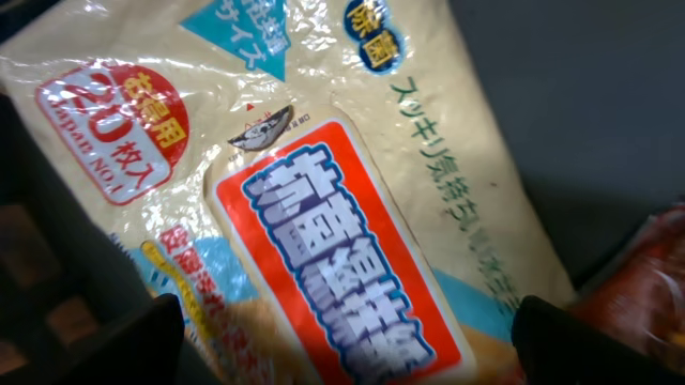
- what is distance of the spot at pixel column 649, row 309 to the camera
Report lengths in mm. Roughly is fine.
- It's 96 millimetres away.
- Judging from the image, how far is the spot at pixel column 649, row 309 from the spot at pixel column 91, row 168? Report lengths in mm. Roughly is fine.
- Straight line: 162 millimetres.
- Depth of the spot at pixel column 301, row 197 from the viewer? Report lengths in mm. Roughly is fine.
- I'd estimate 100 millimetres.
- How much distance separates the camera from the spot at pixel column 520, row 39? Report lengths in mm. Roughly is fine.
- It's roughly 106 millimetres from the lens.
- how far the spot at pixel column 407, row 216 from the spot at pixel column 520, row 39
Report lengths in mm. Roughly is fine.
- Roughly 66 millimetres in a straight line.
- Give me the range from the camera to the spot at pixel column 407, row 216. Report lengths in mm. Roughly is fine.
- 101 millimetres or so.
